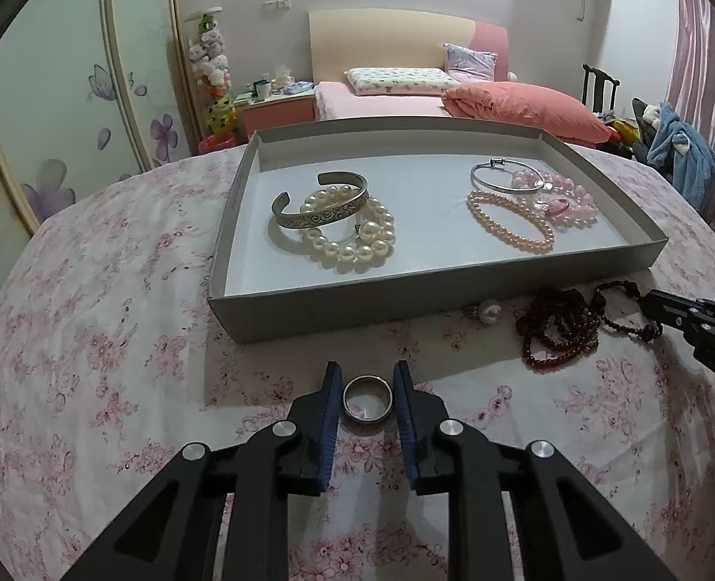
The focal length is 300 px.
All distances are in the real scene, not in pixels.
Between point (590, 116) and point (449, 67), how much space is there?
1135 mm

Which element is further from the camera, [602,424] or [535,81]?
[535,81]

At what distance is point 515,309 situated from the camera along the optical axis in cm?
14.9

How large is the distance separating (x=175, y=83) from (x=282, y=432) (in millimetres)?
2168

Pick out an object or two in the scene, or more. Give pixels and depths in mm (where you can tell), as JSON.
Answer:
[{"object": "shallow grey box", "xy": [320, 303], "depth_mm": 125}, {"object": "white pearl bracelet", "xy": [364, 242]}, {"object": "thin silver bangle", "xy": [505, 176]}, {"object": "patterned metal cuff", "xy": [320, 206]}, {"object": "single pearl earring", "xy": [488, 313], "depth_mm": 141}, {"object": "pink bead bracelet", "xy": [564, 198]}]

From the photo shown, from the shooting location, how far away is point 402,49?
1.554 metres

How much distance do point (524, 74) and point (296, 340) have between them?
9.298 feet

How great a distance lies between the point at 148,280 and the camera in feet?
0.565

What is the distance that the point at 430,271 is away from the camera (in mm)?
121

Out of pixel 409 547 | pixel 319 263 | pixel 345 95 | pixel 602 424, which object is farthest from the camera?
pixel 345 95

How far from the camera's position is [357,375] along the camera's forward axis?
13.0 centimetres

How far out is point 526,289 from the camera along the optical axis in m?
0.146

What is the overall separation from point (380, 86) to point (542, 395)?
176.6 cm

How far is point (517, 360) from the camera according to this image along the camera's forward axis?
0.428 feet

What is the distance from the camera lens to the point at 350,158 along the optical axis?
0.261 m

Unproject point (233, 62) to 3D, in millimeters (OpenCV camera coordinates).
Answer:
(-848, -1535, 1465)

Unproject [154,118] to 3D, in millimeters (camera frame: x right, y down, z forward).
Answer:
(-1095, -922, 1141)

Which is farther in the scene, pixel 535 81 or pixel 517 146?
pixel 535 81
